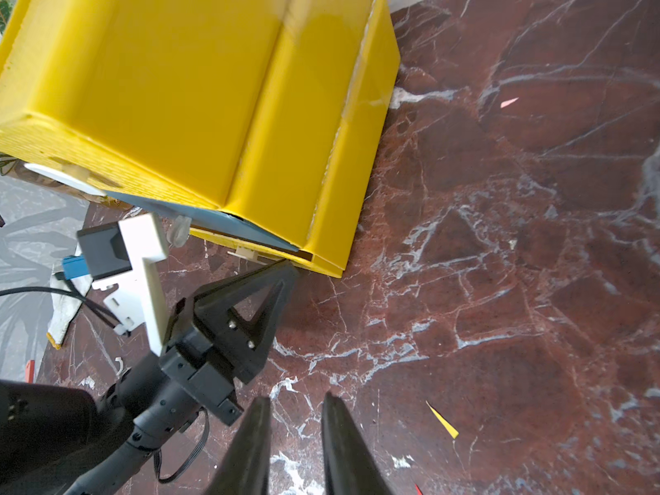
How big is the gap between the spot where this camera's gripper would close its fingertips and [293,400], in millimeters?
180

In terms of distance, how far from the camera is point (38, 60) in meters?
0.079

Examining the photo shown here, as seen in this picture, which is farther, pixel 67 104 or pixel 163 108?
pixel 163 108

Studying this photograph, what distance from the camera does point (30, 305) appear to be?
527 mm

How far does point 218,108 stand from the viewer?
11.5cm

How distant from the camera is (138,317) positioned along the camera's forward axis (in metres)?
0.184

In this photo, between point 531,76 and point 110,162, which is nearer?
point 110,162

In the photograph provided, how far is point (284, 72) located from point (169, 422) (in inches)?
8.68

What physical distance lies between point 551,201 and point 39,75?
0.904ft

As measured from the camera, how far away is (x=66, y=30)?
7.3 centimetres

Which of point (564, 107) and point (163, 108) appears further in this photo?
point (564, 107)

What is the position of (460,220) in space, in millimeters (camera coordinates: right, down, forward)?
(101, -20, 234)

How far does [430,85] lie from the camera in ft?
0.897

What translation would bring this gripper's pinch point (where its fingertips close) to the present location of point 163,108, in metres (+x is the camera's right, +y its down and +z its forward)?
(-0.049, -0.099, 0.001)

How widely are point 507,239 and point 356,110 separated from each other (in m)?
0.141

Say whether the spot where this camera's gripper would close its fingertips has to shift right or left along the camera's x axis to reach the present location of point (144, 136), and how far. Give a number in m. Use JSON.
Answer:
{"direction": "left", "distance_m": 0.054}

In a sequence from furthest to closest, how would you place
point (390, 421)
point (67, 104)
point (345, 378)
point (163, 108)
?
point (345, 378) → point (390, 421) → point (163, 108) → point (67, 104)

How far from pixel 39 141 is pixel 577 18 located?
35.0 centimetres

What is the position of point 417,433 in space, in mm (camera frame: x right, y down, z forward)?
(61, 126, 211)

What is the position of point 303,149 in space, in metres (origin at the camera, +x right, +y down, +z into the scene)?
(-0.017, -0.056, 0.170)

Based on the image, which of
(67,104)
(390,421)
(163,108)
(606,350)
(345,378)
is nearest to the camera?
(67,104)

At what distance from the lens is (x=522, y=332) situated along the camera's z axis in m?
0.202

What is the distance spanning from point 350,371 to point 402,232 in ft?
0.392

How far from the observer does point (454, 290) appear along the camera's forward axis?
22.4 cm

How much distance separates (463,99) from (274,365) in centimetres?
28.3

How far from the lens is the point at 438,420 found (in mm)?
208

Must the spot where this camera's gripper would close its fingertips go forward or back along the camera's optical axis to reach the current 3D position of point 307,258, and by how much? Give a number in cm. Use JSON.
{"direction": "forward", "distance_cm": 11.4}
